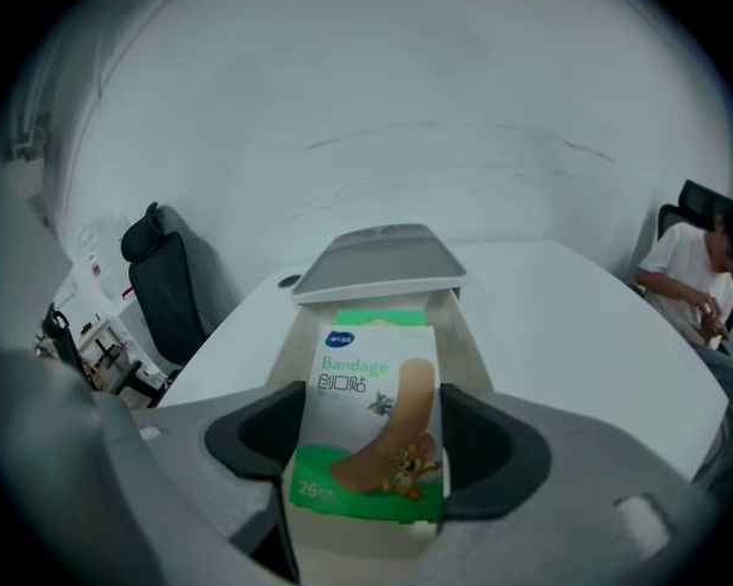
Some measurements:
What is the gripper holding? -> It is holding a green and white box of bandages.
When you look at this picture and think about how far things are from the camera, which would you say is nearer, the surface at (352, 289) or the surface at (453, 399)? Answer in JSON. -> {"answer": "surface at (453, 399)"}
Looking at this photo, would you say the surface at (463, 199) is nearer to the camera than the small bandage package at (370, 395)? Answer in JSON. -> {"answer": false}
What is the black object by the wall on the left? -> It is a black office chair with a headrest.
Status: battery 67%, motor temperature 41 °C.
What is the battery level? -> The battery level is 67%.
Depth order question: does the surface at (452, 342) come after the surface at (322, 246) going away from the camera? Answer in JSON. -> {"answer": false}
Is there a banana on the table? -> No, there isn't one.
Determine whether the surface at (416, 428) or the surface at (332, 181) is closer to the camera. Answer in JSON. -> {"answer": "surface at (416, 428)"}
